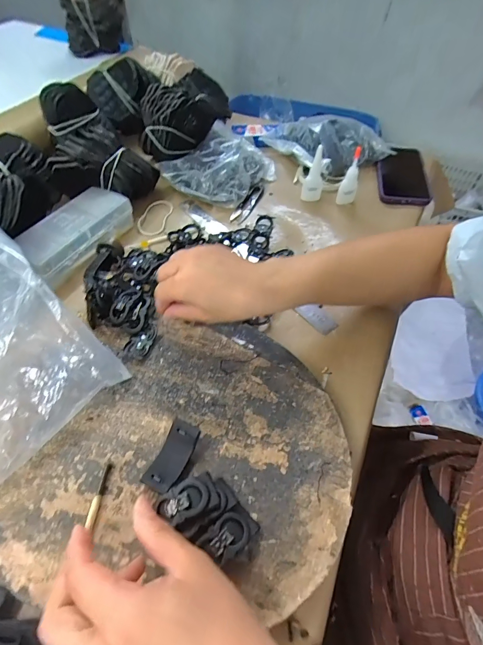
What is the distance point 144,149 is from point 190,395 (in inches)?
16.96

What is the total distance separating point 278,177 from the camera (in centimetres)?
57.8

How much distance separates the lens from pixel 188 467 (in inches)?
11.73

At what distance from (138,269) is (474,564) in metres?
0.394

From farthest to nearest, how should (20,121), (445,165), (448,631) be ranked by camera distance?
(445,165) → (20,121) → (448,631)

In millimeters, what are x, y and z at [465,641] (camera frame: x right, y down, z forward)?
(162, 230, 249)

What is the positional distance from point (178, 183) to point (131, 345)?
280 mm

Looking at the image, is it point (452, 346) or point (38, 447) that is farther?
point (452, 346)

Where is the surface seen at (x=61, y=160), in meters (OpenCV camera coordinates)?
(-0.231, -0.207, 0.447)

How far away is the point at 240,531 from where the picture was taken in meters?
0.265

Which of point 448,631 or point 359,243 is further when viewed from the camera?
point 359,243

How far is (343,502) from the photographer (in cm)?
28.7

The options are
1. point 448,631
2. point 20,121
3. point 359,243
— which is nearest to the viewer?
point 448,631

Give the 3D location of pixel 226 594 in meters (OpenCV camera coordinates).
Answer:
(-0.008, 0.157, 0.200)

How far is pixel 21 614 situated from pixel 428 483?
1.131ft

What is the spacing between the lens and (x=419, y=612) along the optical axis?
0.277 m

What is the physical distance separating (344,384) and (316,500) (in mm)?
122

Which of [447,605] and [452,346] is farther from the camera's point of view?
[452,346]

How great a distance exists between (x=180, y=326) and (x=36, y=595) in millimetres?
250

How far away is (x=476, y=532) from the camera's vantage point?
8.97 inches

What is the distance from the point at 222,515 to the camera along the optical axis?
26.8 cm

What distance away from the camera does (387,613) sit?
295mm

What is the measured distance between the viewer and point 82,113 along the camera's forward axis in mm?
504
